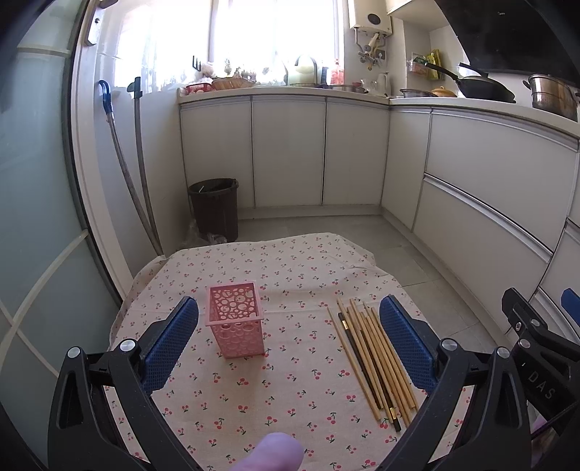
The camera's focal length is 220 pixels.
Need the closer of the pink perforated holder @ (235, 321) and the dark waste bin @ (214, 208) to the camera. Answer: pink perforated holder
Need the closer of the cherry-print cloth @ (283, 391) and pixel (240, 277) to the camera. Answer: cherry-print cloth @ (283, 391)
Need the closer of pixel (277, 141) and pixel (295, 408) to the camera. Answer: pixel (295, 408)
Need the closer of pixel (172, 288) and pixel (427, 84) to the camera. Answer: pixel (172, 288)
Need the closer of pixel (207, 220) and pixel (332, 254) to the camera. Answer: pixel (332, 254)
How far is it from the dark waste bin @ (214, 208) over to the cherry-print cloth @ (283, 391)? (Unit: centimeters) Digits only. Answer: 87.5
